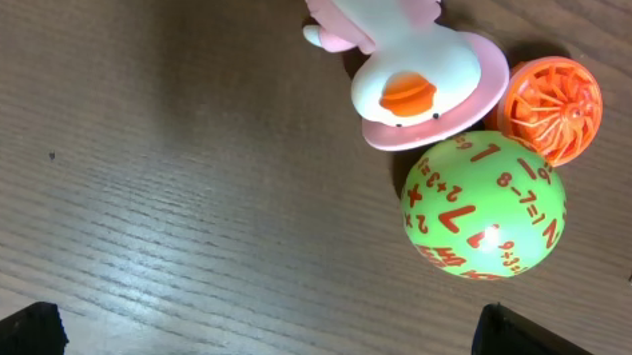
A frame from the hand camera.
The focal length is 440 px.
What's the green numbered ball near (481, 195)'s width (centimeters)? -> 6.1 cm.
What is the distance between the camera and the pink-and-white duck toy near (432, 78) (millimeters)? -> 167 mm.
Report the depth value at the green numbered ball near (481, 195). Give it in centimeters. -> 16.6 cm.
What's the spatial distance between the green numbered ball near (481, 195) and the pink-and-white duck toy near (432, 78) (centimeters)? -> 4.9 cm.
